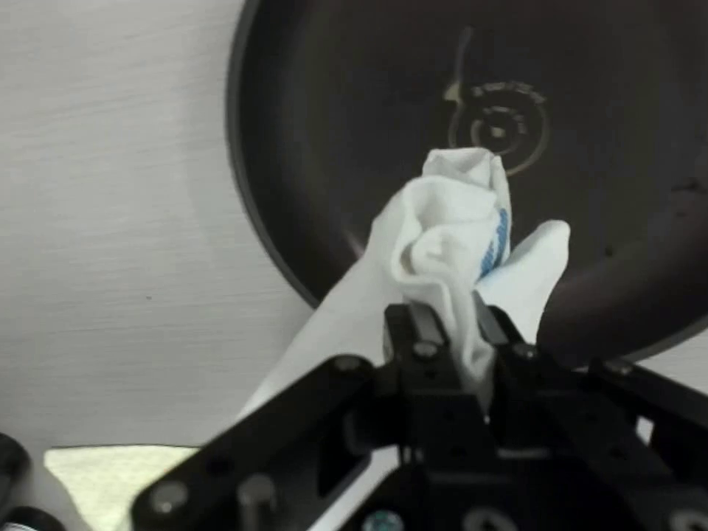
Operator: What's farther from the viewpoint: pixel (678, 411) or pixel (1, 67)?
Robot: Pixel (1, 67)
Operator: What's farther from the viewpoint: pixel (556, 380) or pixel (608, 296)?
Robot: Pixel (608, 296)
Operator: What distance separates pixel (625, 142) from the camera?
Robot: Roughly 331 mm
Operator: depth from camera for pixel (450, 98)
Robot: Roughly 333 mm
